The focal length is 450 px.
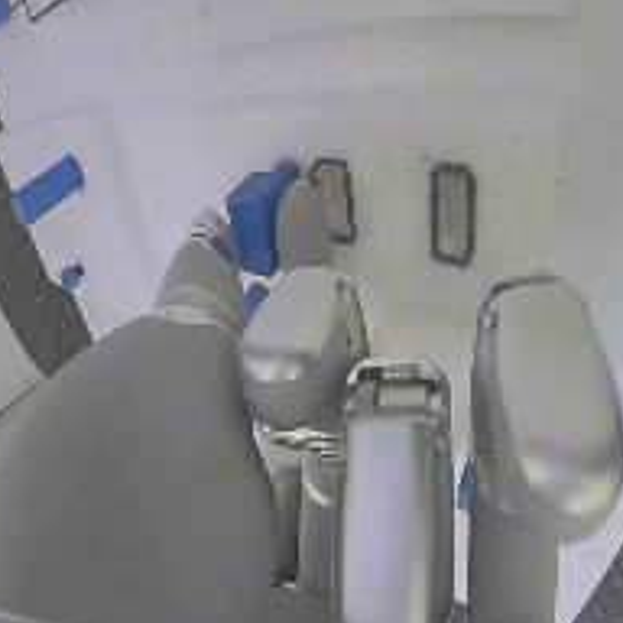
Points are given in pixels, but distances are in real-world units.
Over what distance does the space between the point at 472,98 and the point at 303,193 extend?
0.167ft

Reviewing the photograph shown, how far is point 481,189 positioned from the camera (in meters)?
0.108

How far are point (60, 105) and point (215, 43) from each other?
125 millimetres

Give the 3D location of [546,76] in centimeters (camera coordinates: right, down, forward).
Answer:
(5.4, -4.1, 8.8)

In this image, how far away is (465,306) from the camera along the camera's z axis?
0.416ft

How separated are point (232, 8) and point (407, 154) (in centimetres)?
6.1

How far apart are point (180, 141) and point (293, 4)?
0.073 m

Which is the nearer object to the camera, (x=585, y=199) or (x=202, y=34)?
(x=585, y=199)

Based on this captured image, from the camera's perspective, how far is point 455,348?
14.2 cm

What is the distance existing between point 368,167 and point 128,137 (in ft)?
0.382

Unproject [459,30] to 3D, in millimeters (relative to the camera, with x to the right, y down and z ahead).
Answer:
(36, -51, 93)

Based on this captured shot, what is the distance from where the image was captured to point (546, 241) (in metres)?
0.106

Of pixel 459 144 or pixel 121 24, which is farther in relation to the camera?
pixel 121 24

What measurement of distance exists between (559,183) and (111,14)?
0.160 m

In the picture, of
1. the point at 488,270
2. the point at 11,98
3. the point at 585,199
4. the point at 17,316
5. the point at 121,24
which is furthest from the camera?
the point at 17,316

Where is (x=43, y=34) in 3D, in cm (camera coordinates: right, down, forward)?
(-12.8, -11.4, 17.6)

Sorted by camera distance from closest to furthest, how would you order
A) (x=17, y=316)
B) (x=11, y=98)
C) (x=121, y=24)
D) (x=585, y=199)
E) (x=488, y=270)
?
1. (x=585, y=199)
2. (x=488, y=270)
3. (x=121, y=24)
4. (x=11, y=98)
5. (x=17, y=316)

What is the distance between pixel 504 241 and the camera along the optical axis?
0.111 meters

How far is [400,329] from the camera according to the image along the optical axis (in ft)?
0.493

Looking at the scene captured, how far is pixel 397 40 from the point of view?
0.334 ft

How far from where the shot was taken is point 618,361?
112mm

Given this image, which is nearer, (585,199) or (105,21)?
(585,199)

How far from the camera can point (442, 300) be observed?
13.0cm
